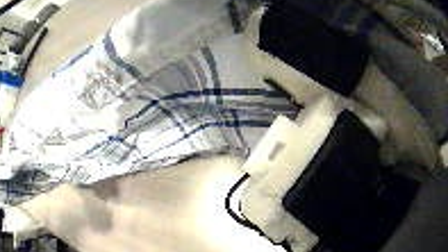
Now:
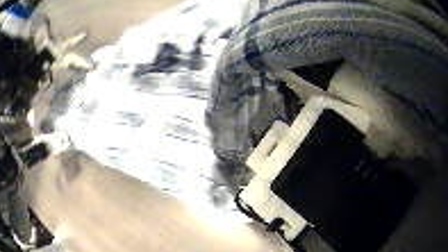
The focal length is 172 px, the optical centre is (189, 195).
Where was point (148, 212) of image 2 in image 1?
[174, 211]
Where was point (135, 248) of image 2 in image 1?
[170, 247]
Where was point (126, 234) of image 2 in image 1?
[160, 237]
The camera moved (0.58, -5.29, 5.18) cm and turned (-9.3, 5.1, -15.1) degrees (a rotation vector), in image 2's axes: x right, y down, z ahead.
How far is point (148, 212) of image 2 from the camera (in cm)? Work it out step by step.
In image 1: (174, 211)
Lens distortion: small
Corrected for the turn = (174, 211) rotated by (9.3, -5.1, 15.1) degrees = (159, 177)
Disparity in y = 177 - 212 = -35 px
Pixels from centre = 177 - 195 = -18 px
Depth = (focal length · move down - pixels from centre · move ahead) / disparity = (172 · (-5.29) - (-18) · 5.18) / (-35) = (-909.88 - (-93.24)) / (-35) = -816.64 / (-35) = 23.3 cm
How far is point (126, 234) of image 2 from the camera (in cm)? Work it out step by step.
In image 1: (160, 237)
Lens distortion: small
Corrected for the turn = (160, 237) rotated by (9.3, -5.1, 15.1) degrees = (139, 198)
Disparity in y = 198 - 234 = -36 px
Pixels from centre = 198 - 195 = 3 px
Depth = (focal length · move down - pixels from centre · move ahead) / disparity = (172 · (-5.29) - 3 · 5.18) / (-36) = (-909.88 - 15.54) / (-36) = -925.42 / (-36) = 25.7 cm
